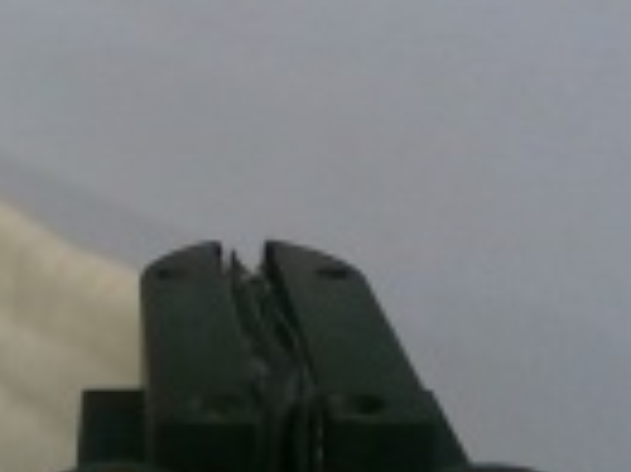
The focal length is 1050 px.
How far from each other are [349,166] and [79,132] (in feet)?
0.158

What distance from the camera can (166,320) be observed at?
0.298 ft

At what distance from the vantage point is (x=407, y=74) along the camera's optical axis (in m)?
0.199

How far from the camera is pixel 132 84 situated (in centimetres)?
19.2

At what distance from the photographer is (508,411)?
0.167 metres

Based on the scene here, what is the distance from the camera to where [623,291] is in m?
0.181

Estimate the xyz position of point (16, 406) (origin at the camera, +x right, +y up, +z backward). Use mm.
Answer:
(-44, -25, -148)

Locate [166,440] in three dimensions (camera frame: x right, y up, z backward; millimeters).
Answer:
(-11, -15, -77)

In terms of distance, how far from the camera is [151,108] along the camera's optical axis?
18.9 cm

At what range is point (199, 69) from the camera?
0.195 meters

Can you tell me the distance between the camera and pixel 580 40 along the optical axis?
0.683 feet

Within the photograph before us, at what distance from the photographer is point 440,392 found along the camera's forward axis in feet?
0.549

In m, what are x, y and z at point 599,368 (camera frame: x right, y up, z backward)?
(0.044, -0.021, -0.173)

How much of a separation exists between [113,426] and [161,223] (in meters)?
0.094
